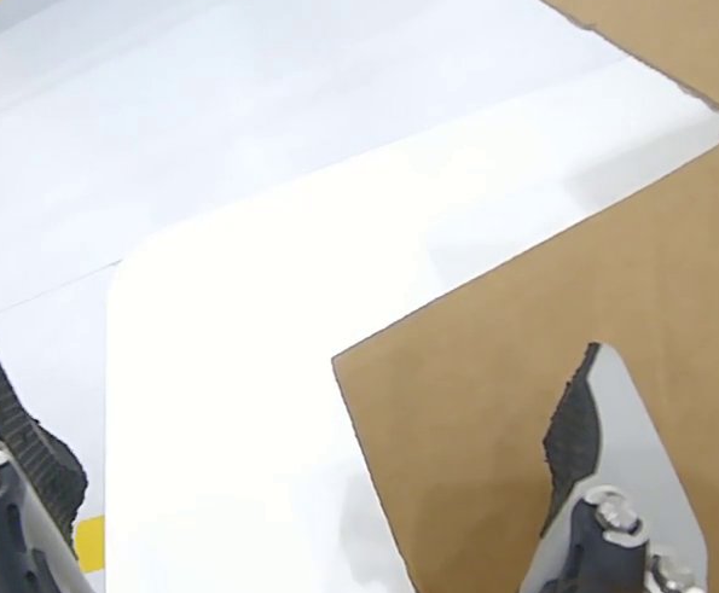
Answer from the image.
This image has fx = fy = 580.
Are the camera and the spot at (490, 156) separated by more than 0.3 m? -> Yes.
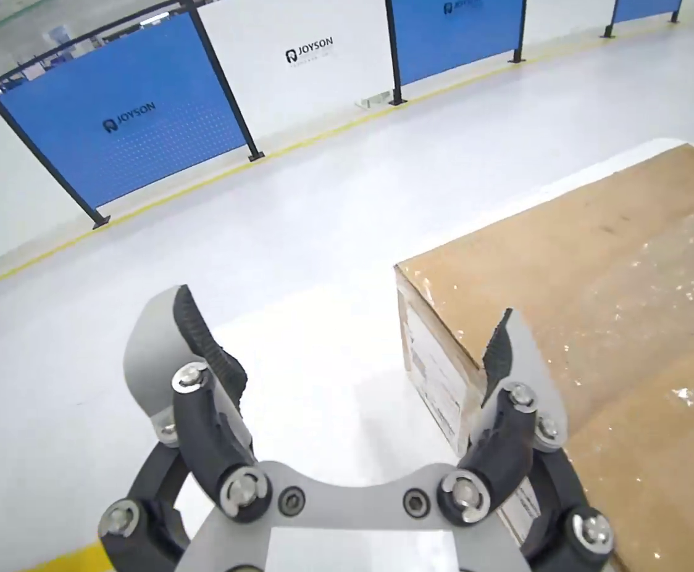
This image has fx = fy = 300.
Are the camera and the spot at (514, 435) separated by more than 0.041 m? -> Yes.
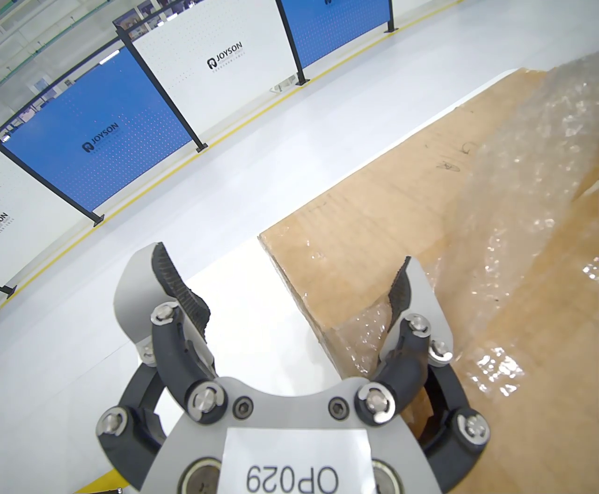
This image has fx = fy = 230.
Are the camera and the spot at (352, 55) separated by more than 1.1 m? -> Yes.
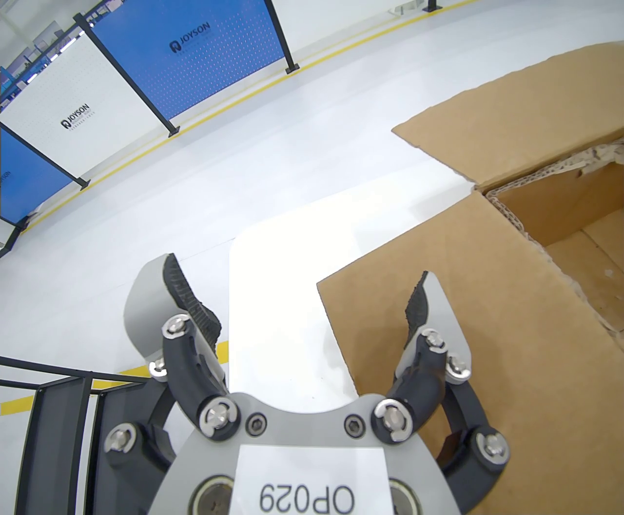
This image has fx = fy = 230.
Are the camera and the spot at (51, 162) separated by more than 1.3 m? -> Yes.
